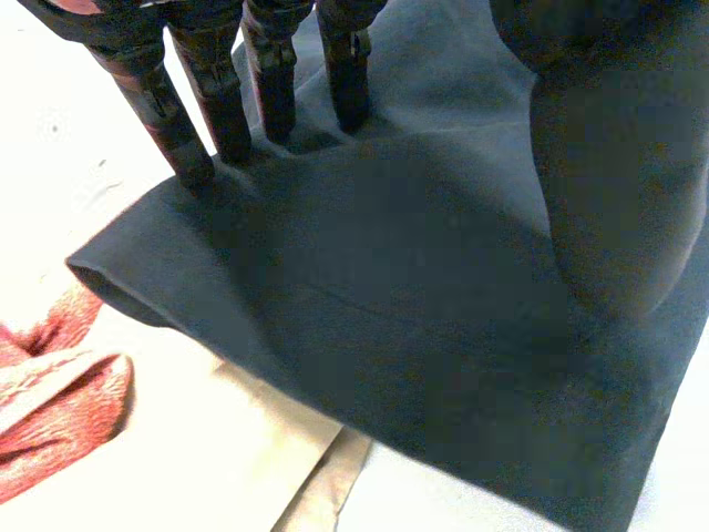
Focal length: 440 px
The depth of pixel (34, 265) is 0.269 m.
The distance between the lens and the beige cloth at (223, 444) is 0.145 m.
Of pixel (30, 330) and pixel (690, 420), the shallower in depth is pixel (690, 420).
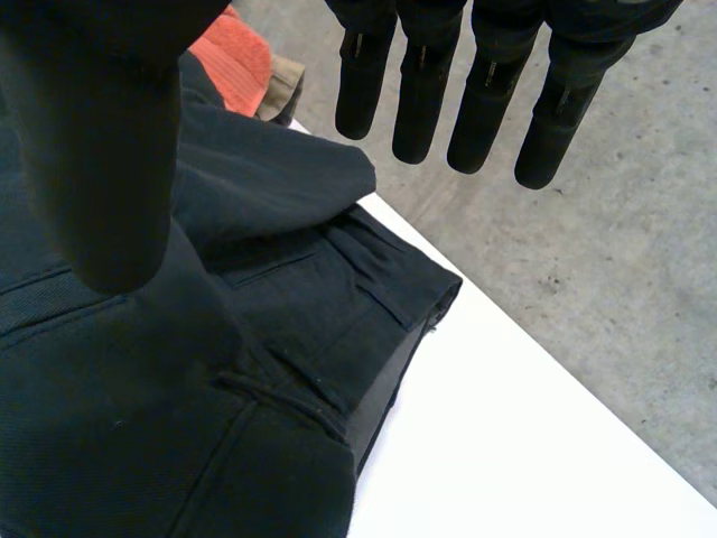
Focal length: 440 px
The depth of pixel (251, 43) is 0.531 m.
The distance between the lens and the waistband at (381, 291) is 0.339 m.
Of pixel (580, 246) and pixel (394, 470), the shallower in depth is pixel (394, 470).
